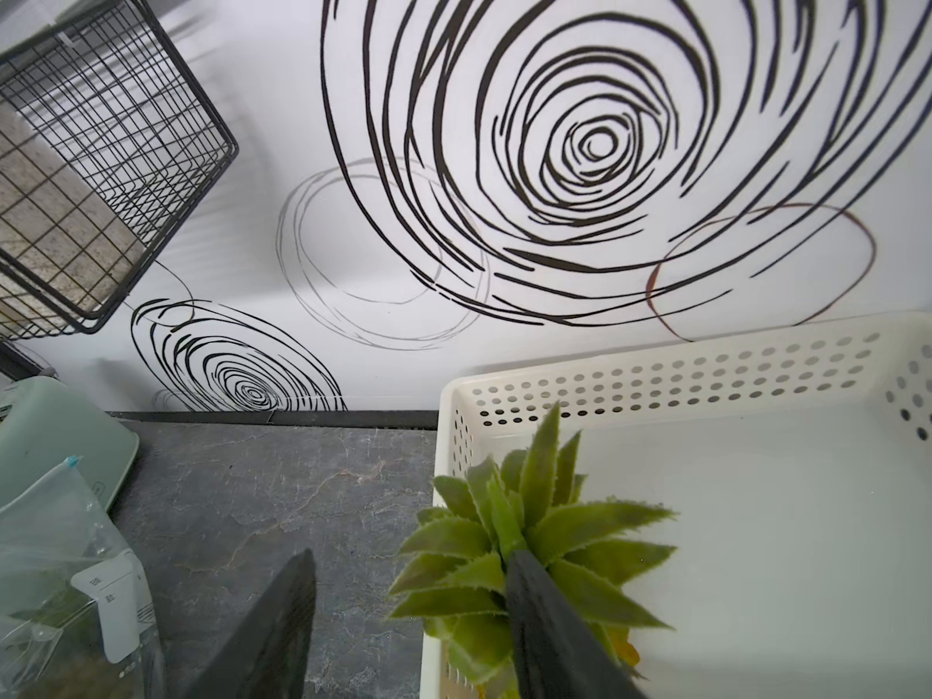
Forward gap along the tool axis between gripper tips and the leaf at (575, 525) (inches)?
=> Around 1.2in forward.
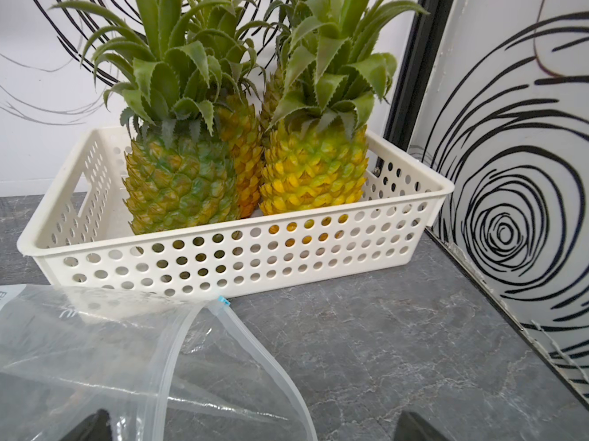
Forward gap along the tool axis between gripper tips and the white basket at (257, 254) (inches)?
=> Around 6.3in forward.
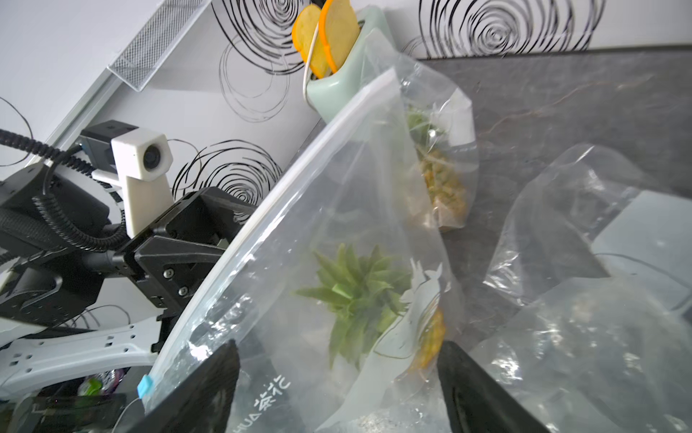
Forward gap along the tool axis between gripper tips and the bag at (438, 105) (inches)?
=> Around 11.7in forward.
